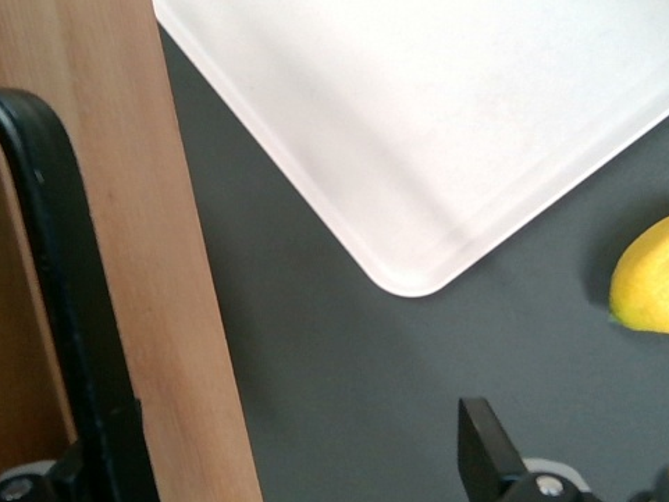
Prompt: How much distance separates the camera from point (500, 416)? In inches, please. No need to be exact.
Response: around 14 in

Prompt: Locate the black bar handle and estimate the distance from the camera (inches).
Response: (74, 292), 4 in

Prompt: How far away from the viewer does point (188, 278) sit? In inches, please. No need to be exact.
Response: around 8 in

